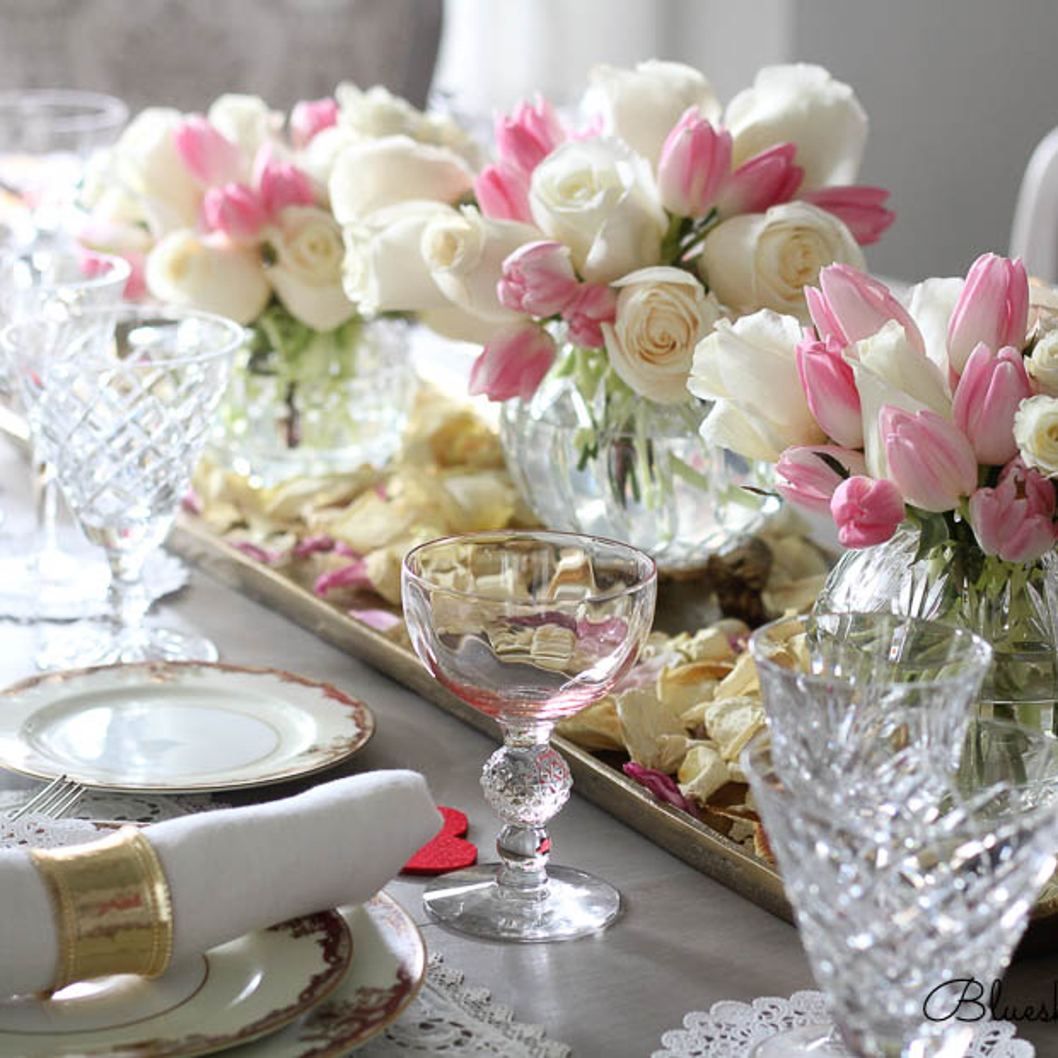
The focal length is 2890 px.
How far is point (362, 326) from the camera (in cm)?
161.2
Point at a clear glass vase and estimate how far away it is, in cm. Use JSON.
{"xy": [1034, 642], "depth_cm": 108.3}
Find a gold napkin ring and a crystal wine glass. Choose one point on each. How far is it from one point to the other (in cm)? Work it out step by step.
Gold napkin ring: pixel (108, 906), depth ≈ 94.3 cm
Crystal wine glass: pixel (526, 681), depth ≈ 105.5 cm
Difference in the image plane ≈ 14.7 cm
Depth difference = 105.5 − 94.3 = 11.2 cm
Total distance = √(difference in the image plane² + depth difference²) = √(14.7² + 11.2²) = 18.5 cm
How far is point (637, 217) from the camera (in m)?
1.316
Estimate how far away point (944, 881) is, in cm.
87.5
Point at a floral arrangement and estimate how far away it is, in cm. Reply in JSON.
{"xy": [987, 418], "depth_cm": 103.5}
